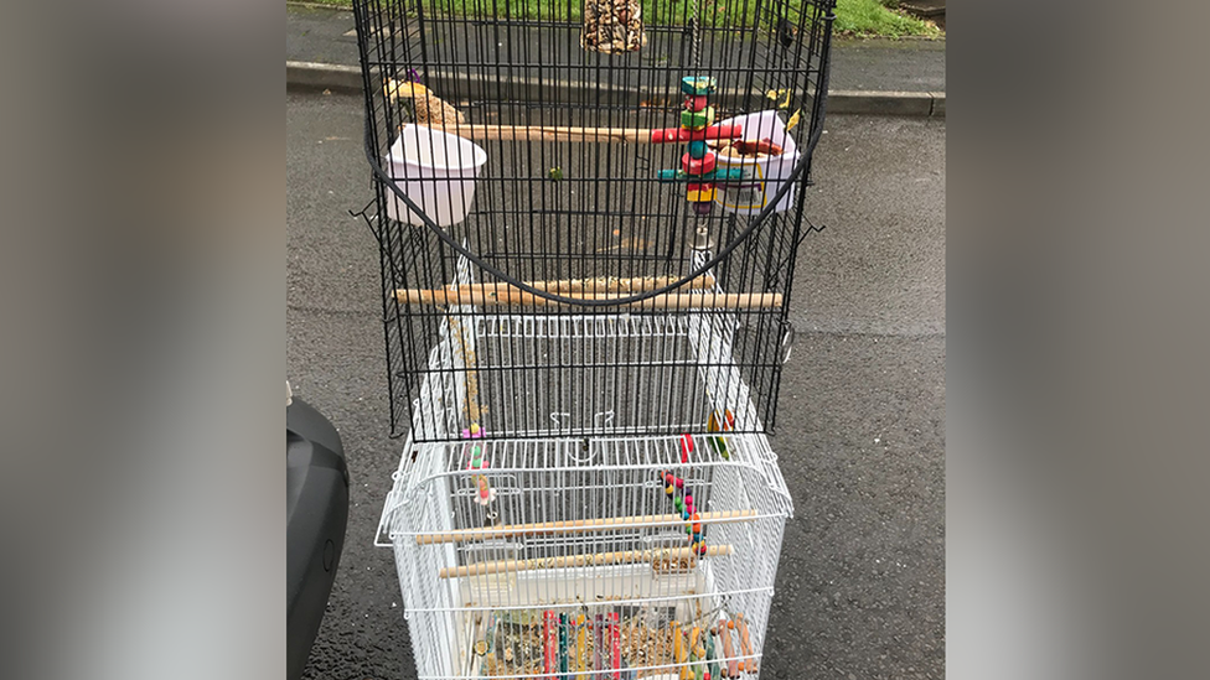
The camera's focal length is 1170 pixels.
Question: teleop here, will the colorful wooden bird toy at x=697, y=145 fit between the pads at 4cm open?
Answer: no

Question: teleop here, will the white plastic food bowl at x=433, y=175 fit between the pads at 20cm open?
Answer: yes

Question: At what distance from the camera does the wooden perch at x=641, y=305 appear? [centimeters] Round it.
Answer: 116

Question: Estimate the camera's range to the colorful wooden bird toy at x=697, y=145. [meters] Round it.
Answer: 1.14

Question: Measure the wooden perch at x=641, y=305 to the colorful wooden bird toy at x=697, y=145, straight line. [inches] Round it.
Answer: 6

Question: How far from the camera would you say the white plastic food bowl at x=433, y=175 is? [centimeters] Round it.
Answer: 105

